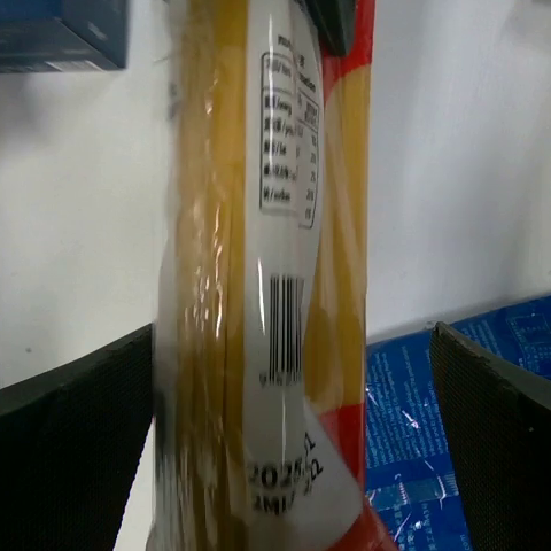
TCP to the packet @ (550,335) along tool axis - 7 centimeters
the dark blue box @ (22,35) side relative to gripper (left/right) - left
the packet @ (550,335) lateral side - right
